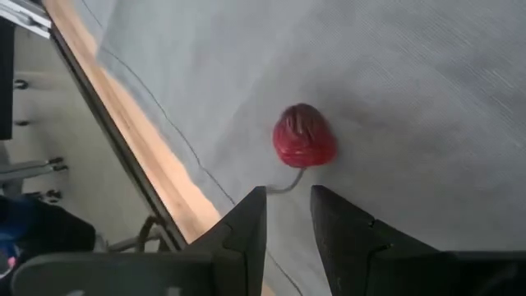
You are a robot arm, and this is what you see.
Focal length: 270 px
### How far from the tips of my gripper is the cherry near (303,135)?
approximately 2.8 cm

